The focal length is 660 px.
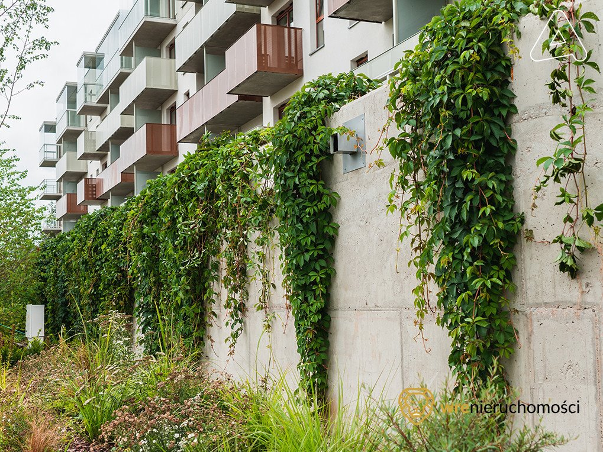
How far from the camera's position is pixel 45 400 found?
7768mm

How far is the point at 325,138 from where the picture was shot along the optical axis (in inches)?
249

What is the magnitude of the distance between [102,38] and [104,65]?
2232 millimetres

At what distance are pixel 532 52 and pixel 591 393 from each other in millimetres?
2056

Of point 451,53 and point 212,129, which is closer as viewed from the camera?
point 451,53

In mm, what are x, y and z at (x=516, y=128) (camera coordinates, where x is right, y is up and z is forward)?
(1377, 626, 4223)

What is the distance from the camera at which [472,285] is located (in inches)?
165

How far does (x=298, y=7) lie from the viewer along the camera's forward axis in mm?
16438

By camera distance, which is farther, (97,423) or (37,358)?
(37,358)

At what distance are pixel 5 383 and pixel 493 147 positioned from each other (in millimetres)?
7718

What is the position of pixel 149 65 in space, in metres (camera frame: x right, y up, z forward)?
(-5.90, 6.23, 25.62)

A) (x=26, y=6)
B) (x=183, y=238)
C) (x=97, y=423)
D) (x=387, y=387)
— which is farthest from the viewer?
(x=26, y=6)

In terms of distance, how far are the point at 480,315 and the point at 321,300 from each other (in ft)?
7.66

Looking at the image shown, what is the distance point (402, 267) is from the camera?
5.34 m

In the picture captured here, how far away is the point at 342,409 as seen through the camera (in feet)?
16.9

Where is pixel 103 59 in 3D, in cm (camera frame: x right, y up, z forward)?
(-1145, 962, 3815)

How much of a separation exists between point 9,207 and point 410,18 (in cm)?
1401

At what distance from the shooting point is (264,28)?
16250 millimetres

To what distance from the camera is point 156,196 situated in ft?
35.9

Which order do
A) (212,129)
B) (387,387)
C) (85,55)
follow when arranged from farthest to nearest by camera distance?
(85,55) → (212,129) → (387,387)

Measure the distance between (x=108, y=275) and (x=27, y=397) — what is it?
5.75 meters

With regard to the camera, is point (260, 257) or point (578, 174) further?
point (260, 257)

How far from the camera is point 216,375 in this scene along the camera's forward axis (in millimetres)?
8929
